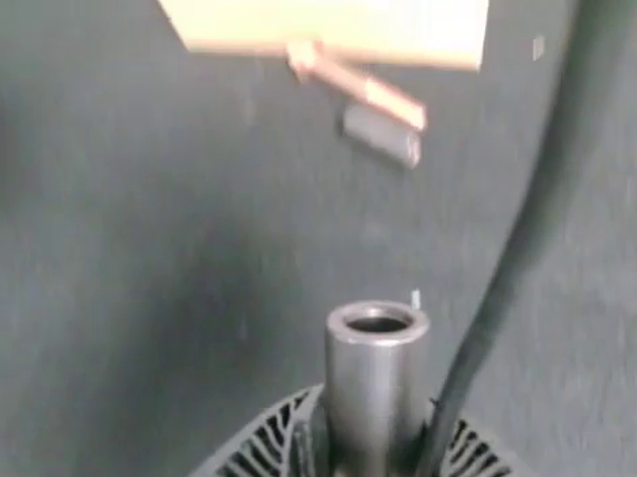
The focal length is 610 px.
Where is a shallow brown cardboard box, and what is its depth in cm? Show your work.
Position in the image: (426, 30)
Edge pixels: (178, 33), (484, 33)
Span in pixels = 484 - 178 = 306 px
Physical span ≈ 15.0 cm
Depth = focal length * physical span / span in pixels = 610 * 15.0 / 306 = 29.9 cm
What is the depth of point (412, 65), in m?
0.288
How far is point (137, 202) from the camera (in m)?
0.282
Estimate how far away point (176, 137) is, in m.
0.291
